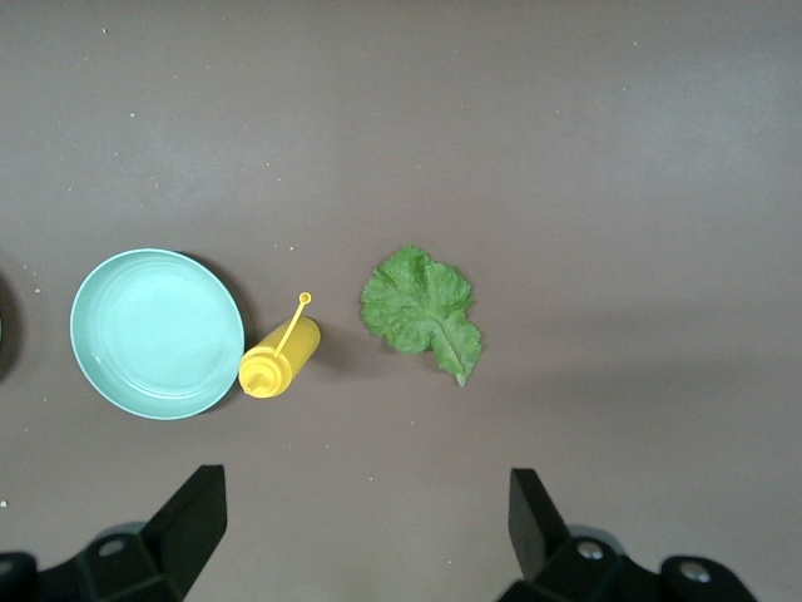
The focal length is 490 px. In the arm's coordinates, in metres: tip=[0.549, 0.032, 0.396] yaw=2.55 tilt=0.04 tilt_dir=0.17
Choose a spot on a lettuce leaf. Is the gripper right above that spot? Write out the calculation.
Lettuce leaf: pixel (416, 297)
Where the gripper would land: (400, 307)
Error right in the image ≈ 0.018 m
Error up in the image ≈ 0.011 m
Image right, in the arm's axes = (cos(yaw), sin(yaw)) = (cos(2.55), sin(2.55)) = (-0.830, 0.558)
Image up, in the arm's axes = (-sin(yaw), cos(yaw)) = (-0.558, -0.830)
Move = error right * image right + error up * image up = 0.018 * (-0.830, 0.558) + 0.011 * (-0.558, -0.830) = (-0.021, 0.001) m
Goal = tip + move = (0.549, 0.032) + (-0.021, 0.001) = (0.528, 0.033) m
Length of the move = sqrt((-0.021)^2 + 0.001^2) = 0.021 m
Lined up (within 0.02 m)? 0.021 >= 0.02, so no
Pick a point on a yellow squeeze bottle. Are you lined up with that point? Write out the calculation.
Yellow squeeze bottle: pixel (271, 364)
Where the gripper would land: (400, 307)
Error right in the image ≈ -0.108 m
Error up in the image ≈ -0.026 m
Image right, in the arm's axes = (cos(yaw), sin(yaw)) = (cos(2.55), sin(2.55)) = (-0.830, 0.558)
Image up, in the arm's axes = (-sin(yaw), cos(yaw)) = (-0.558, -0.830)
Move = error right * image right + error up * image up = -0.108 * (-0.830, 0.558) + (-0.026) * (-0.558, -0.830) = (0.104, -0.039) m
Goal = tip + move = (0.549, 0.032) + (0.104, -0.039) = (0.653, -0.007) m
Length of the move = sqrt(0.104^2 + (-0.039)^2) = 0.111 m
Lined up (within 0.02 m)? 0.111 >= 0.02, so no
